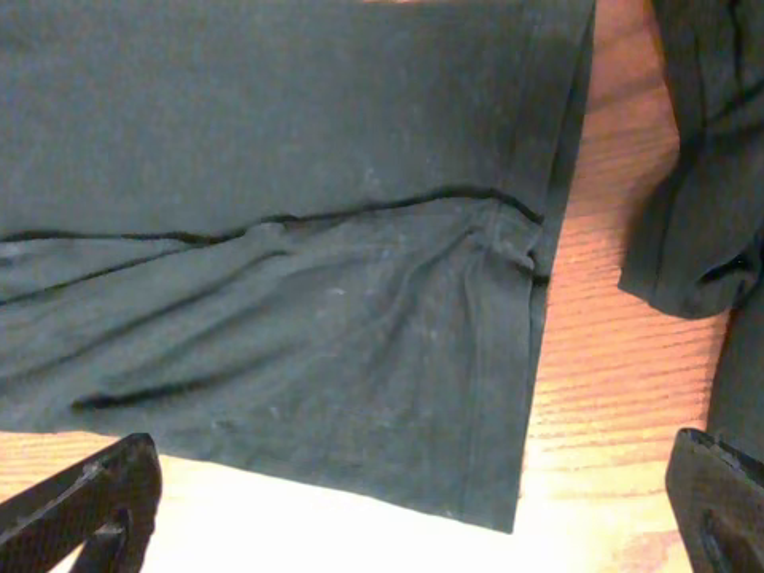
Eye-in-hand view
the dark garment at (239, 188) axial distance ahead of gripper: 19 cm
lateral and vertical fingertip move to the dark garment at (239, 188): Left: 9 cm and up: 1 cm
